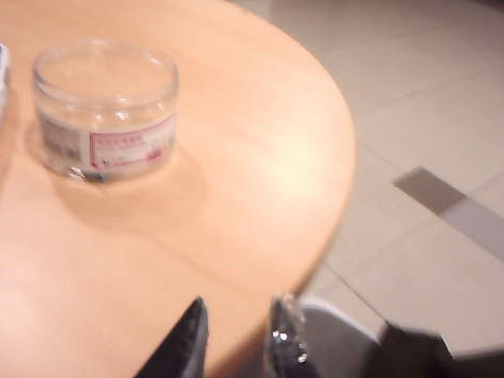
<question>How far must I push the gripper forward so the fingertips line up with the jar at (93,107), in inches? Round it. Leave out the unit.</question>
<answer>8</answer>
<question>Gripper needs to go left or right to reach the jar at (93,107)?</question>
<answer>left</answer>
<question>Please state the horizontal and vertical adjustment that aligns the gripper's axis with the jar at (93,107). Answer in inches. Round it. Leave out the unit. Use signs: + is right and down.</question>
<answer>[-4, 3]</answer>
